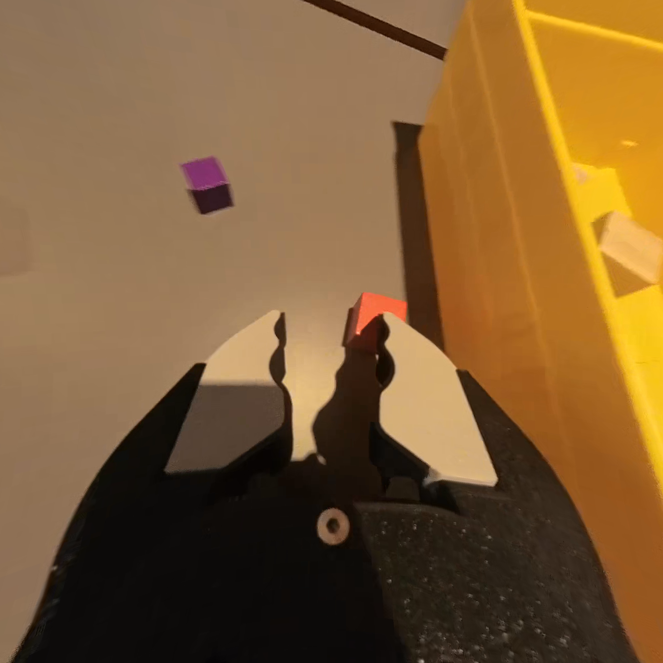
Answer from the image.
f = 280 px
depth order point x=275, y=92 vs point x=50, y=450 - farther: point x=275, y=92
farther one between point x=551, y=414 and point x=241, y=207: point x=241, y=207
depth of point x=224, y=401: 3 inches
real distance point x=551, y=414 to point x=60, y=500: 8 inches
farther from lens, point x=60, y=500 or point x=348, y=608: point x=60, y=500
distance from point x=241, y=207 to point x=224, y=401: 6 inches
